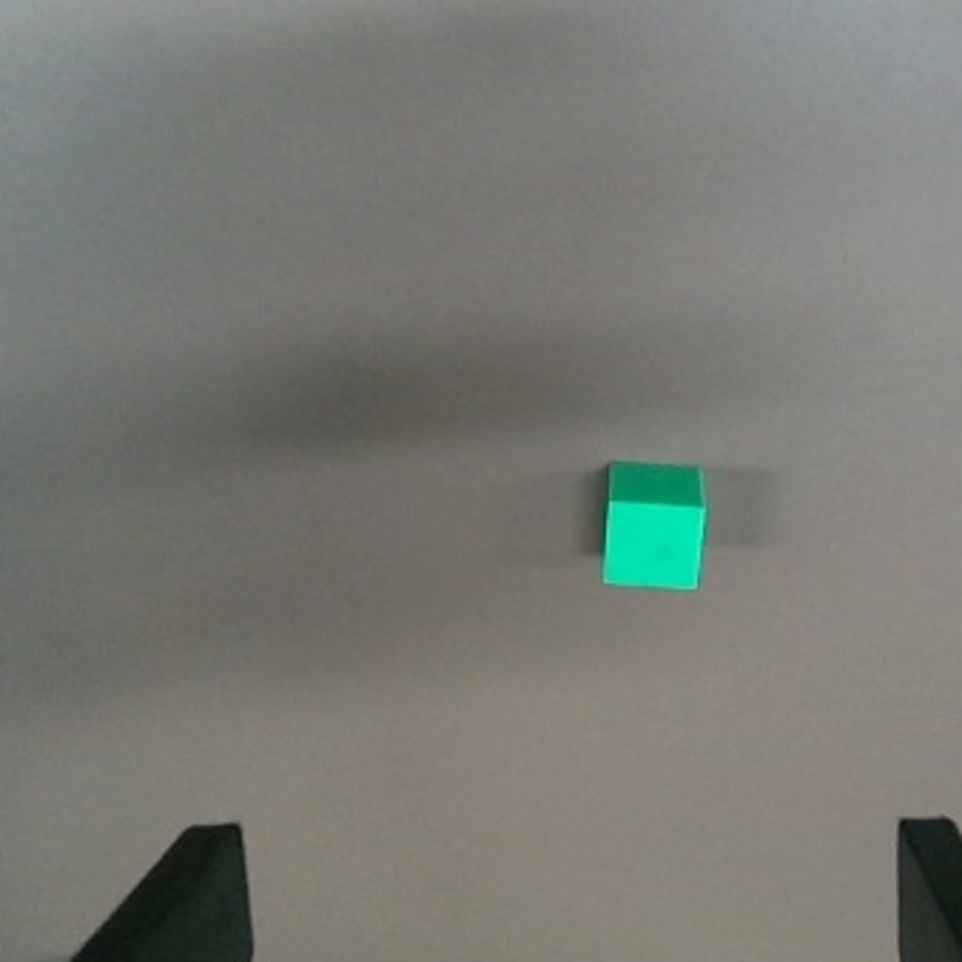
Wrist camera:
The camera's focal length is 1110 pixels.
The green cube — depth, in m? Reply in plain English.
0.412 m or so.
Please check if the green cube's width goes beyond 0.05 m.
no
